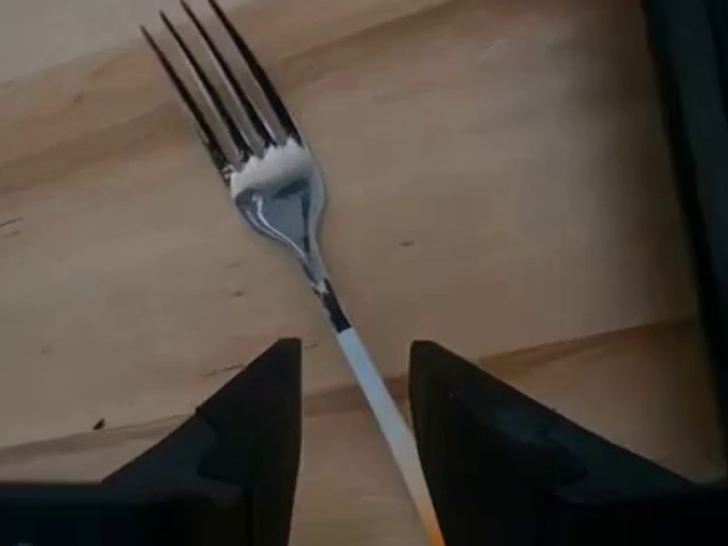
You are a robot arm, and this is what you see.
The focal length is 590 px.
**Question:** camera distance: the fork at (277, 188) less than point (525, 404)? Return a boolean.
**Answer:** false

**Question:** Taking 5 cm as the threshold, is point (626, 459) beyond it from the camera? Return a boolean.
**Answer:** true

